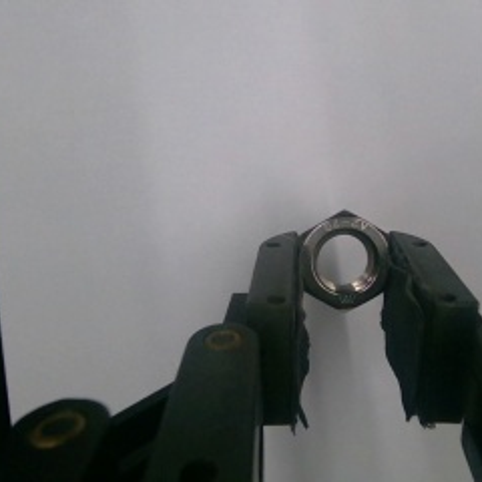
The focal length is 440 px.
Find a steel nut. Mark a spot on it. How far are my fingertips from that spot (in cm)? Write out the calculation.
Where the fingertips would meet: pixel (341, 266), depth ≈ 11.2 cm
Steel nut: pixel (346, 296), depth ≈ 8.8 cm
Ahead = object depth − fingertip depth = 8.8 − 11.2 = -2.4 cm
Right of the fingertips ≈ -0.1 cm
Down from the fingertips ≈ 0.5 cm
Total distance = √(ahead² + right² + down²) = √((-2.4)² + (-0.1)² + 0.5²) = 2.5 cm
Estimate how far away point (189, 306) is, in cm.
12.8
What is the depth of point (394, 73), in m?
0.13
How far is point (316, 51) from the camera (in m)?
0.13
